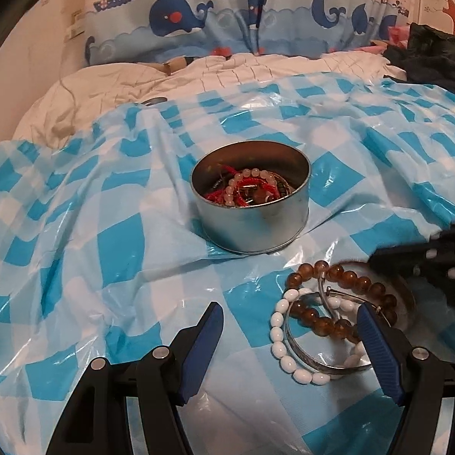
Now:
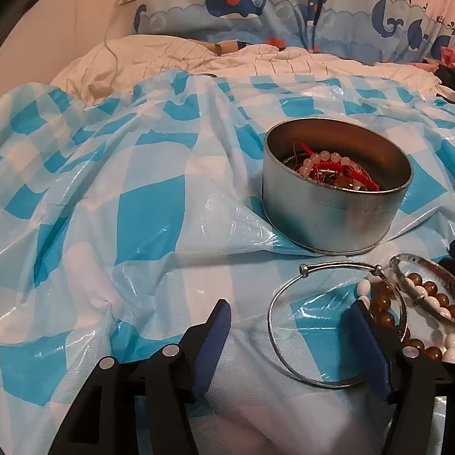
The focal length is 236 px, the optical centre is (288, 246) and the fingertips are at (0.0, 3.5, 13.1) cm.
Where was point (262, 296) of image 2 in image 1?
[204, 293]
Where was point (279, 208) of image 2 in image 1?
[211, 226]
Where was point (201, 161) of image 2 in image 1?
[153, 194]
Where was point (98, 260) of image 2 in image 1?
[89, 287]
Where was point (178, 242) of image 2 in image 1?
[143, 263]
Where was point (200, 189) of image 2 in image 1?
[153, 221]
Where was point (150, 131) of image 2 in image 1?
[112, 174]
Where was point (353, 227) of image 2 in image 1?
[269, 230]
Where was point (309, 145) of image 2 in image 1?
[233, 165]
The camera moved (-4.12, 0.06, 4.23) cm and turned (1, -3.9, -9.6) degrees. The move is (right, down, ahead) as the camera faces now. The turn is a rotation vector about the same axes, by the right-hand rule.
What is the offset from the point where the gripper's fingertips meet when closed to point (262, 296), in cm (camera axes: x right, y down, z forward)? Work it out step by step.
In image 1: (204, 293)
Lens distortion: too large to triangulate
Depth by eye ≈ 12.1 cm
Right of the camera = (x − centre x) × depth ÷ focal length = (262 − 288) × 12.1 ÷ 236 = -1.3 cm
Down from the camera = (y − centre y) × depth ÷ focal length = (296 − 246) × 12.1 ÷ 236 = 2.6 cm
Offset = (right, down, depth) − fingertips = (-1.3, 2.6, 12.1) − (0.0, 3.5, 13.1) = (-1.3, -0.9, -1.0) cm
Is that point where the fingertips would close? maybe
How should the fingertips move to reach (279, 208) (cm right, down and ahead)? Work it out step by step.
In image 1: (211, 226)
Lens distortion: too large to triangulate
Depth by eye ≈ 13.8 cm
Right of the camera = (x − centre x) × depth ÷ focal length = (279 − 288) × 13.8 ÷ 236 = -0.5 cm
Down from the camera = (y − centre y) × depth ÷ focal length = (208 − 246) × 13.8 ÷ 236 = -2.2 cm
Offset = (right, down, depth) − fingertips = (-0.5, -2.2, 13.8) − (0.0, 3.5, 13.1) = (-0.5, -5.7, 0.7) cm
Is that point where the fingertips would close? no
